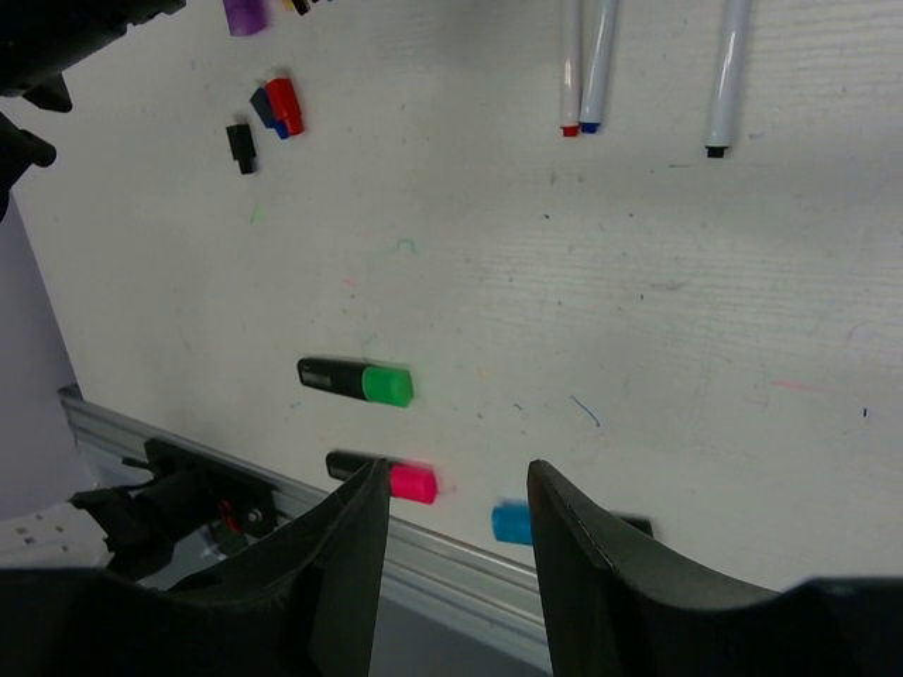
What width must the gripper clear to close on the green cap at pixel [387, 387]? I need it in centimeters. Edge to edge, the green cap at pixel [387, 387] spans 2.4 centimeters.
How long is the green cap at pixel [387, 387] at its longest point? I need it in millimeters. Tip to tip, the green cap at pixel [387, 387] measures about 38 millimeters.
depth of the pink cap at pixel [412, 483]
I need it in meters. From the viewpoint of this photo, the pink cap at pixel [412, 483] is 0.412 meters away.
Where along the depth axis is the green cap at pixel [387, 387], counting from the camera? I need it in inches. Along the camera's viewing axis, the green cap at pixel [387, 387] is 15.3 inches out.
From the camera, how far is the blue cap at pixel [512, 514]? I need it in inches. The blue cap at pixel [512, 514] lies at roughly 14.8 inches from the camera.
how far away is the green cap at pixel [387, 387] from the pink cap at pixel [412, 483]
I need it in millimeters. The pink cap at pixel [412, 483] and the green cap at pixel [387, 387] are 78 millimeters apart.
